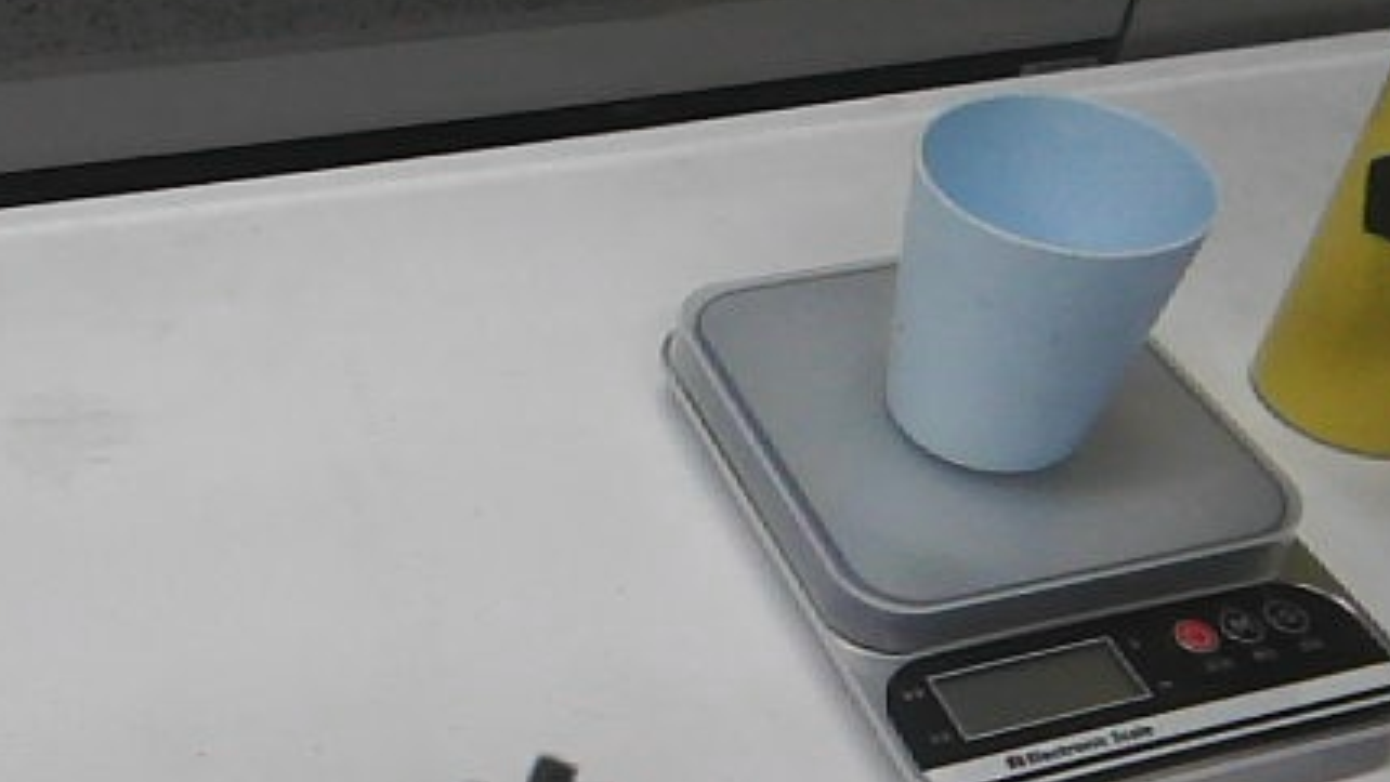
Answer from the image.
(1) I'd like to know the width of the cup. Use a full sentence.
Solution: To fit around the cup, the fingers should spread 6.5 cm.
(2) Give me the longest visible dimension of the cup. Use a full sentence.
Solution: The true length of the cup, not its pixel size, is 10.1 cm.
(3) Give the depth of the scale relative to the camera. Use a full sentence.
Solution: The distance from the camera to the scale comes out to 42.9 cm.
